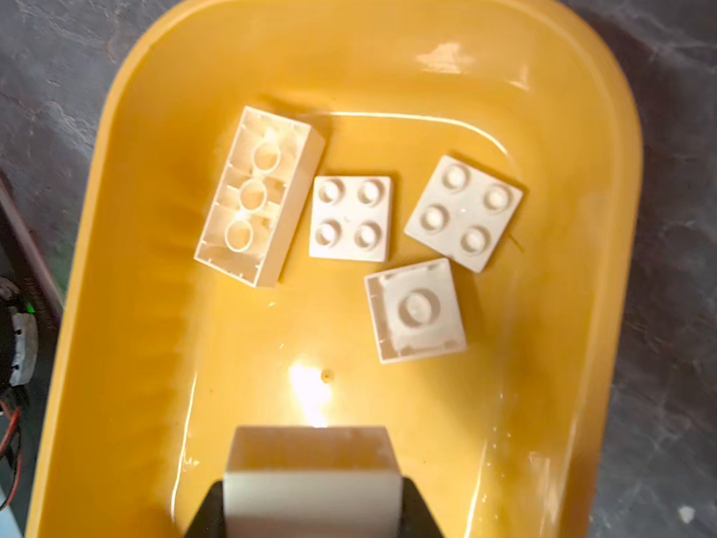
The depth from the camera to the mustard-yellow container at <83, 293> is 14.9cm.
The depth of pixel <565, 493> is 11.6cm.
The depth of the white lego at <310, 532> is 8.0cm.
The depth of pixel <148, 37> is 14.6cm.
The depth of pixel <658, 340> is 17.2cm.
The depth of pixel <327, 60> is 16.5cm.
